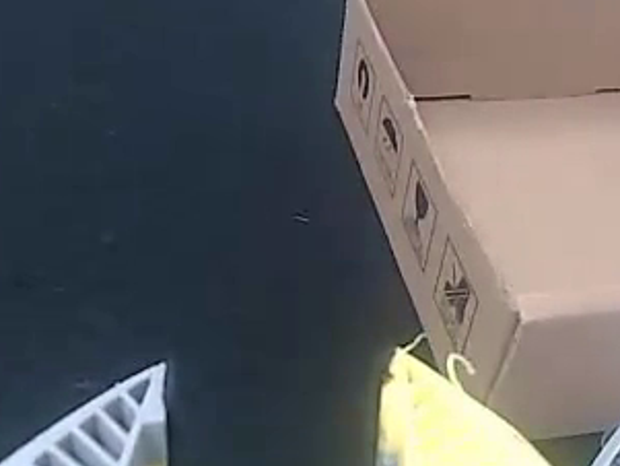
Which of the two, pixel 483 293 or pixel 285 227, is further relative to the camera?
pixel 285 227

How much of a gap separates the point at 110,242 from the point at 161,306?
0.112 ft

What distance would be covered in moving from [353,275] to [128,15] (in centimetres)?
18.4

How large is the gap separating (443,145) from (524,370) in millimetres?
146

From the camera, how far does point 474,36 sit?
37.1 cm

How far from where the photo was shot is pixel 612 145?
376mm

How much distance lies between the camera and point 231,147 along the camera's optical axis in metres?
0.350

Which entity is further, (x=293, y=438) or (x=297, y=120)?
(x=297, y=120)

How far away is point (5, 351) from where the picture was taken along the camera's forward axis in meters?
0.270

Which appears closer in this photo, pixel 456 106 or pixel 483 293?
pixel 483 293

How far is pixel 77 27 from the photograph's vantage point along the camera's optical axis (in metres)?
0.404

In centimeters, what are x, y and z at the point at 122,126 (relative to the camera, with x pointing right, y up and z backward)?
(-7.2, 4.1, -35.6)

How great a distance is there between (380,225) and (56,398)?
4.91 inches

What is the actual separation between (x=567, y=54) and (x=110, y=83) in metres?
0.187

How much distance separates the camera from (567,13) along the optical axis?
1.217 ft

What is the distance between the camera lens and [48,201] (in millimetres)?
321

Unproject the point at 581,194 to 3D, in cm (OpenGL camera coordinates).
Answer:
(10.1, 1.4, -35.3)

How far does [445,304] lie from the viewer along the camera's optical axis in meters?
0.272

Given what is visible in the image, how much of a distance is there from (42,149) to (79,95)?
36mm

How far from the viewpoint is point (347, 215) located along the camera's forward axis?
0.327 meters

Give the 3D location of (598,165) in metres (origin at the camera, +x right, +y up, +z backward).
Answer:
(0.112, 0.026, -0.367)
